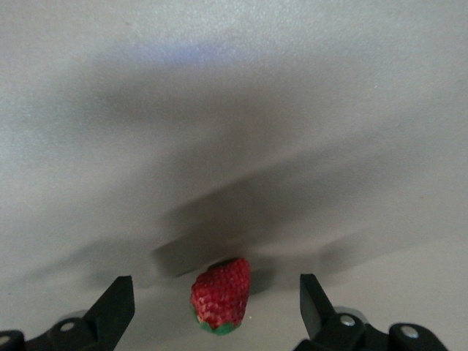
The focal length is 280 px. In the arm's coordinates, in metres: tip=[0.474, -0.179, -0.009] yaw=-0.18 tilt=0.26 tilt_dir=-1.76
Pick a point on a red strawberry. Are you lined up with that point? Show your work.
Red strawberry: pixel (220, 289)
Spot straight below the gripper: (217, 279)
Error right in the image ≈ 0.003 m
Error up in the image ≈ 0.008 m, ignoring height (the point only appears below the landing spot because of the viewpoint)
Image right, in the arm's axes = (cos(yaw), sin(yaw)) = (cos(-0.18), sin(-0.18)) = (0.984, -0.179)
Image up, in the arm's axes = (-sin(yaw), cos(yaw)) = (0.179, 0.984)
Move = error right * image right + error up * image up = 0.003 * (0.984, -0.179) + 0.008 * (0.179, 0.984) = (0.004, 0.007) m
New position = tip + move = (0.474, -0.179) + (0.004, 0.007) = (0.478, -0.172) m
Distance to move = sqrt(0.004^2 + 0.007^2) = 0.008 m
Lined up (within 0.02 m)? 0.008 < 0.02, so yes
